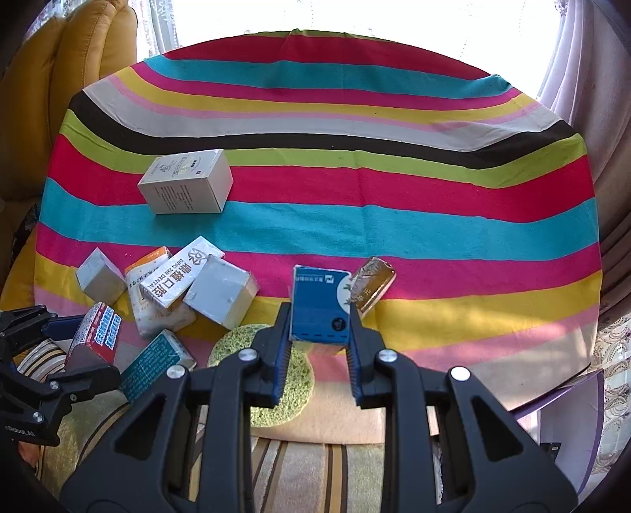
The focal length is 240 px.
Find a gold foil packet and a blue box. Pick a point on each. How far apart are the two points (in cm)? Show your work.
Gold foil packet: pixel (373, 286), depth ≈ 18.0 cm
Blue box: pixel (320, 306), depth ≈ 9.5 cm
Difference across the image ≈ 4.1 cm
Depth difference = 18.0 - 9.5 = 8.5 cm
Total distance = sqrt(difference across the image^2 + depth difference^2) = sqrt(4.1^2 + 8.5^2) = 9.4 cm
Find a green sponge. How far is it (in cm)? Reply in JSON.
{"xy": [299, 388], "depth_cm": 14.6}
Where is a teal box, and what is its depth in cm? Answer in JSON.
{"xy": [156, 361], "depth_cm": 13.4}
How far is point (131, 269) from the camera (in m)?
0.174
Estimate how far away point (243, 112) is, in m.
0.386
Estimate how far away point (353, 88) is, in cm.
42.0
